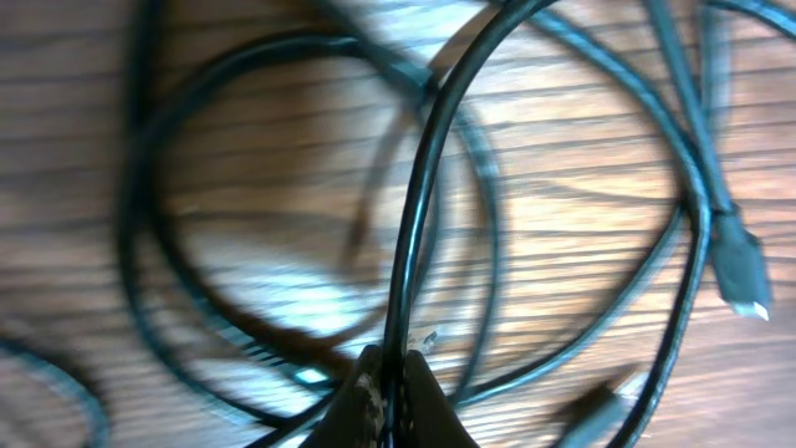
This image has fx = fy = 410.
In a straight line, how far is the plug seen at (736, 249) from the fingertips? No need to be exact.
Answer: 5 inches.
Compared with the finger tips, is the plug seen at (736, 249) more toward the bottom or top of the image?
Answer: Top.
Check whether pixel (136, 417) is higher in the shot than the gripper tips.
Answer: No.
